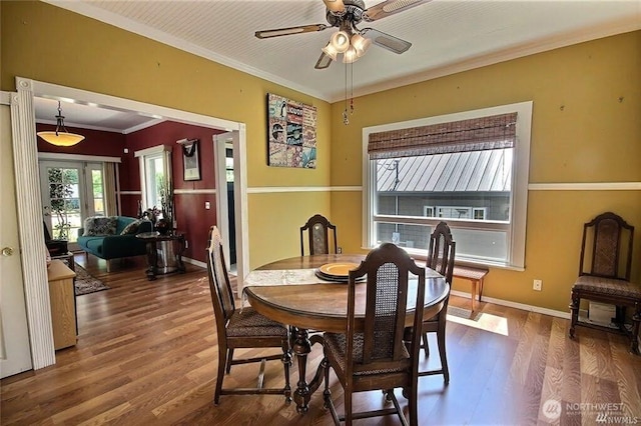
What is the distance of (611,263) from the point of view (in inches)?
109

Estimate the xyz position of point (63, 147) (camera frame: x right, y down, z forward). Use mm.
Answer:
(-5325, -1360, 6289)

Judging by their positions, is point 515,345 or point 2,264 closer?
point 2,264

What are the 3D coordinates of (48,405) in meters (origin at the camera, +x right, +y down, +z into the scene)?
(-1.69, 1.20, 1.89)

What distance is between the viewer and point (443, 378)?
2.12 meters

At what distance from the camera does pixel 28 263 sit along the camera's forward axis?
219cm

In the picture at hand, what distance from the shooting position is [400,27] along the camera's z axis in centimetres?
270

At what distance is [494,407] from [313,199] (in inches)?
129

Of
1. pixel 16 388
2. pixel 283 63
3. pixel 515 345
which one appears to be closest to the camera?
pixel 16 388

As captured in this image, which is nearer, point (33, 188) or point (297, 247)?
point (33, 188)

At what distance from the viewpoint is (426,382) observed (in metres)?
2.09

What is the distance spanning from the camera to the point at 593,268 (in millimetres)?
2824

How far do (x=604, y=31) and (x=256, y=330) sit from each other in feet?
12.6

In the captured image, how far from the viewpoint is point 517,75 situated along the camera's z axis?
10.4 ft

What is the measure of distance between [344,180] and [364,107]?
3.63 ft

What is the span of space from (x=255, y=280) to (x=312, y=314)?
2.26 feet

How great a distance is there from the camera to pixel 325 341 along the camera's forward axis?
1.81 metres

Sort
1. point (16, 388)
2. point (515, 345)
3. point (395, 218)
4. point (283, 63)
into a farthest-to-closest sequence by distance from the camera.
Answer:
point (395, 218) → point (283, 63) → point (515, 345) → point (16, 388)

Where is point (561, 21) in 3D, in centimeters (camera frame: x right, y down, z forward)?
(206, -164, 260)

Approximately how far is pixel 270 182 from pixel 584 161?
331 cm

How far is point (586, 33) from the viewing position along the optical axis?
108 inches

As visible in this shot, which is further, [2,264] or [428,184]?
[428,184]

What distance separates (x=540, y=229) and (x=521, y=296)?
2.48 feet
